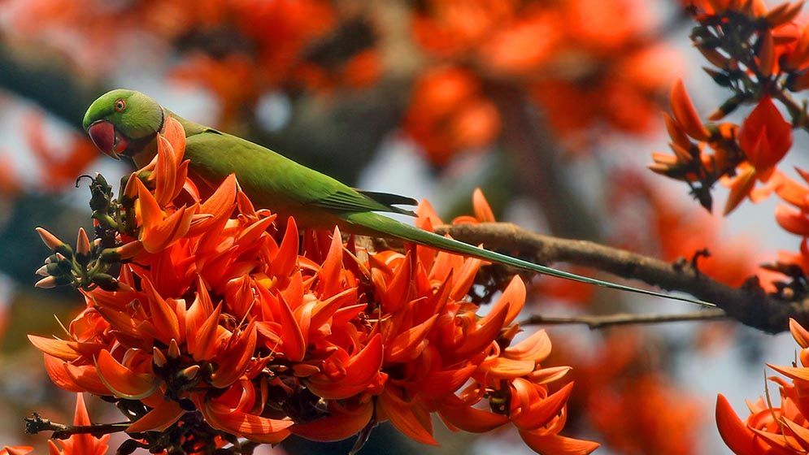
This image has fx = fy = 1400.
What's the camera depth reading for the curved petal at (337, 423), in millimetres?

Looks like 760 millimetres.

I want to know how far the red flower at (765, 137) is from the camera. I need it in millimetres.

The depth is 915 millimetres.

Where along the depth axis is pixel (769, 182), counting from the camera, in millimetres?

That's 941 millimetres.

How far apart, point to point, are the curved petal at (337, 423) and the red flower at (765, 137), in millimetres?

Approximately 355 millimetres.

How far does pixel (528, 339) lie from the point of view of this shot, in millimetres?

The depth is 837 millimetres.

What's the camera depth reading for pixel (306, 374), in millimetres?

Its depth is about 735 millimetres.

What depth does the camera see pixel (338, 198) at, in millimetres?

Approximately 850 millimetres.

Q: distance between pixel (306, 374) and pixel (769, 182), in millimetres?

Best guess: 378 millimetres.

